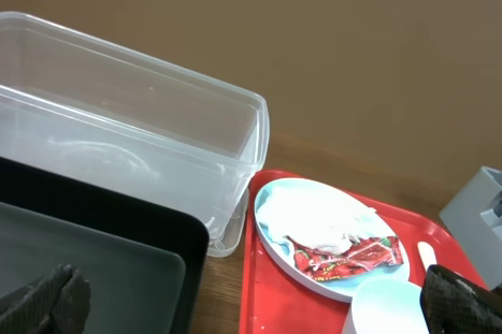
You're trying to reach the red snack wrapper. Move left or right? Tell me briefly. Looks like right.
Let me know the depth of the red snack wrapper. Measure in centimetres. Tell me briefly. Looks like 37.1 centimeters.
